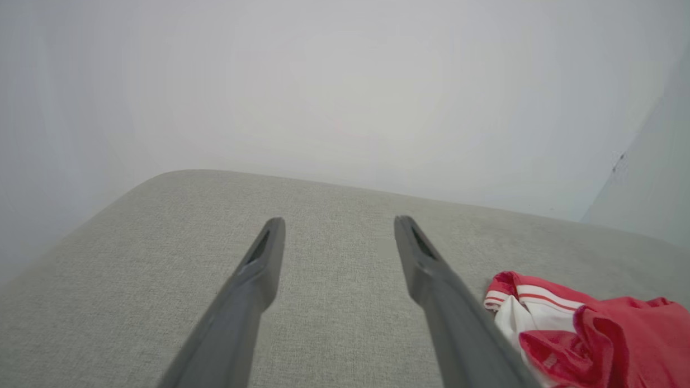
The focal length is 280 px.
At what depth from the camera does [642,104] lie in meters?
0.62

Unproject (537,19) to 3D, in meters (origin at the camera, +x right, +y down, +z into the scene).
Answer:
(0.391, -0.354, 0.524)

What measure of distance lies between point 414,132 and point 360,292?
1.482 feet

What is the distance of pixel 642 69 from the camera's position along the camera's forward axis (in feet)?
1.91

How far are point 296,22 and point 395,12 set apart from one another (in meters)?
0.19

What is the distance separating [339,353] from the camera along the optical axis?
22.3 cm

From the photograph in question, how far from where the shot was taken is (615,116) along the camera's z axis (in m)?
0.63

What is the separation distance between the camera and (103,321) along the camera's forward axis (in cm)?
21.8

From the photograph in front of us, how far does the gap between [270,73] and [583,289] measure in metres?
0.61

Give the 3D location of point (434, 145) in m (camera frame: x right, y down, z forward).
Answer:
(0.213, -0.116, 0.646)

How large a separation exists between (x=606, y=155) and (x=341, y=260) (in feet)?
2.63

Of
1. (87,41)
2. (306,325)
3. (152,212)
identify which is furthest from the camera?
(87,41)

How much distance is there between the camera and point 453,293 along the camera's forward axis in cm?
6.5

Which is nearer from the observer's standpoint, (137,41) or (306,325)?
(306,325)

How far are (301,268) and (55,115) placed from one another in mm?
715

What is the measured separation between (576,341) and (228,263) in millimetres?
324

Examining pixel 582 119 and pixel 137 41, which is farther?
pixel 582 119

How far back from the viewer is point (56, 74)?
526 millimetres

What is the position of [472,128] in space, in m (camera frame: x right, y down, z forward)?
(0.299, -0.153, 0.631)

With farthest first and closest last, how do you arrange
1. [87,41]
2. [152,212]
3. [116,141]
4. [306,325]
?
[116,141], [87,41], [152,212], [306,325]

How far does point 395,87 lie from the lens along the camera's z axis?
0.58 m

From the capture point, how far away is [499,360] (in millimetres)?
52
